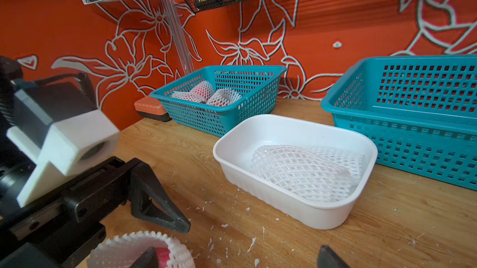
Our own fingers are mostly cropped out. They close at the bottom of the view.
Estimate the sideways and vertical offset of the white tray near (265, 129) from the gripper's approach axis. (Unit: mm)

right: 56 millimetres and down: 75 millimetres

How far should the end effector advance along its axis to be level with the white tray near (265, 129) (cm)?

34.9 centimetres

